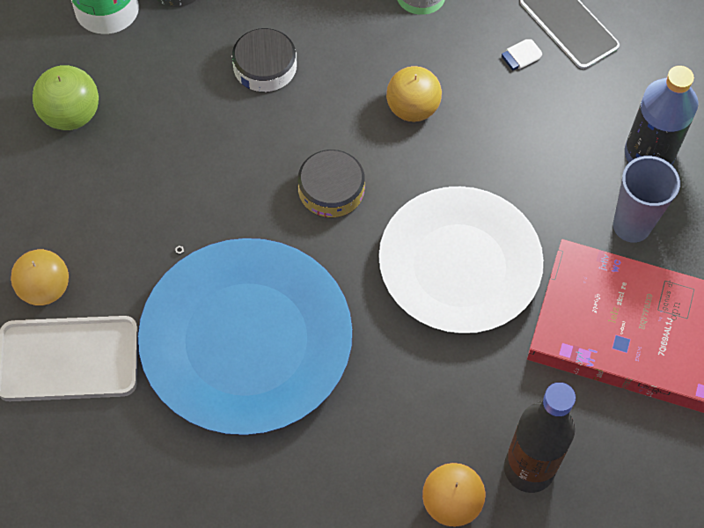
Q1. What's the distance from my viewpoint to the cup at (x=647, y=187)?
A1. 1.6 metres.

Q2. What's the depth to the bottle at (x=541, y=440)?
A2. 1.4 metres.

Q3. Compute the depth of the plate at (x=245, y=336) in camera coordinates.
A3. 1.6 metres.

Q4. How far is pixel (x=585, y=91) from where the picture was taken?
A4. 1.8 metres.

Q5. Estimate the real-world distance between the cup at (x=647, y=187) and pixel (x=248, y=145).
A5. 0.5 metres.

